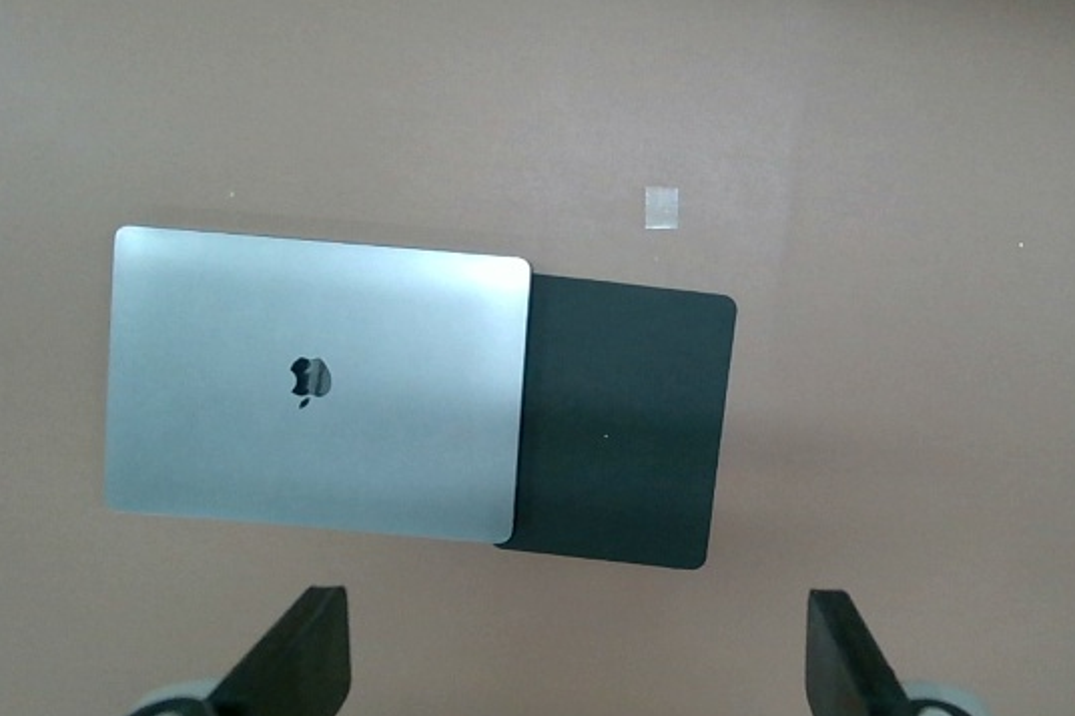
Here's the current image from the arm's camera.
how wide the silver laptop is? Give it in cm. Reply in plain English. Approximately 20.7 centimeters.
I'd like the distance from the camera to the silver laptop. Give it in cm. Reply in plain English. 56.1 centimeters.
What's the physical length of the silver laptop? Give it in cm. Reply in plain English. 30.1 centimeters.
